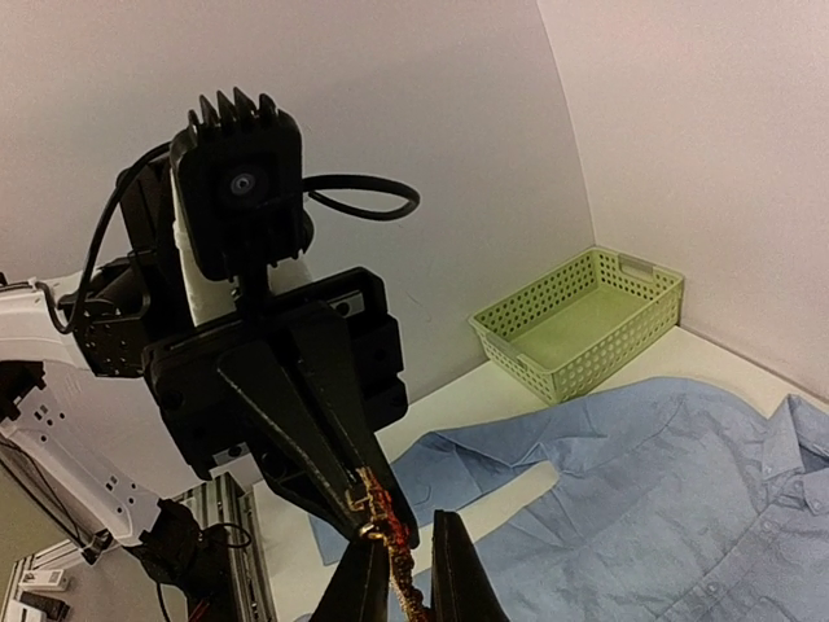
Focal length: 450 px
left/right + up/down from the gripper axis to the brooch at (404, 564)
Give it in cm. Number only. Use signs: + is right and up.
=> (0.0, -0.8)
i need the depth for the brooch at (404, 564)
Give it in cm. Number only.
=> 9.5
